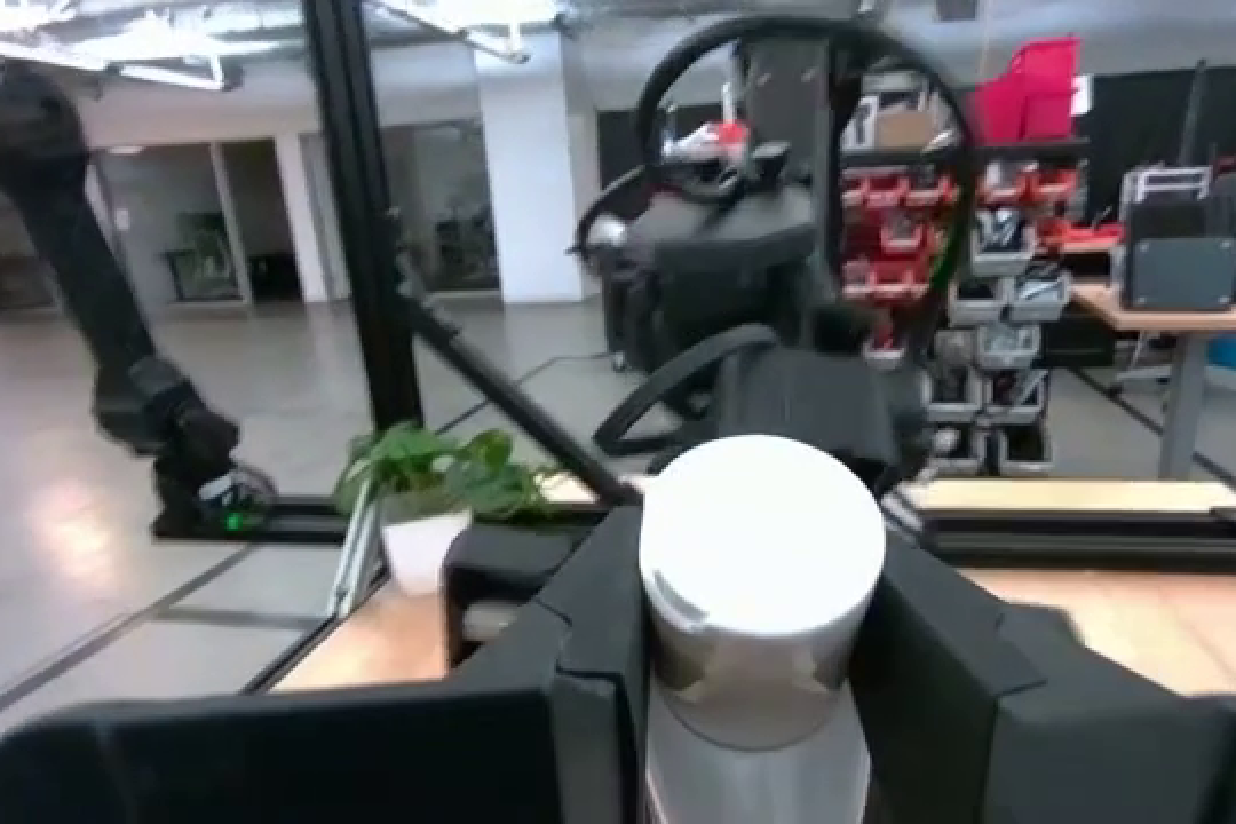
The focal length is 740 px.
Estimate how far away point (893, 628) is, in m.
0.08
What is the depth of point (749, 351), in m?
0.23
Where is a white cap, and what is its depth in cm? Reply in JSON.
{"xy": [761, 559], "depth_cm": 8.2}
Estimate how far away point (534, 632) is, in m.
0.07
